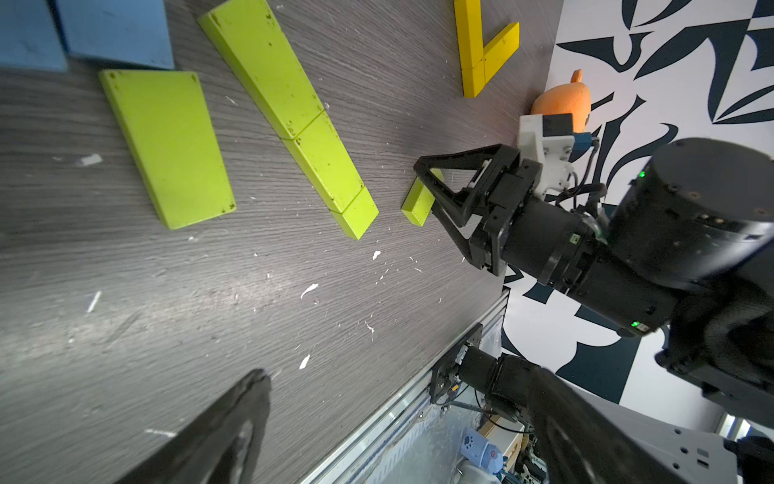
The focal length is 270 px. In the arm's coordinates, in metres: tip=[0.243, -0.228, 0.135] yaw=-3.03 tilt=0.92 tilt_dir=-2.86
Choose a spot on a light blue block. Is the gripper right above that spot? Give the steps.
Light blue block: at (114, 31)
Where the gripper would land: (238, 281)
Gap right in the image ~ -0.030 m
Gap up in the image ~ 0.111 m
Image right, in the arm's axes = (cos(yaw), sin(yaw)) = (cos(-3.03), sin(-3.03)) = (-0.994, -0.111)
Image up, in the arm's axes = (-sin(yaw), cos(yaw)) = (0.111, -0.994)
Move = gap right * image right + gap up * image up = -0.030 * (-0.994, -0.111) + 0.111 * (0.111, -0.994) = (0.042, -0.107) m
Target = tip + move = (0.243, -0.228) + (0.042, -0.107) = (0.285, -0.335) m
Distance to move = sqrt(0.042**2 + (-0.107)**2) = 0.115 m
Lined up (within 0.02 m)? 0.115 >= 0.02, so no
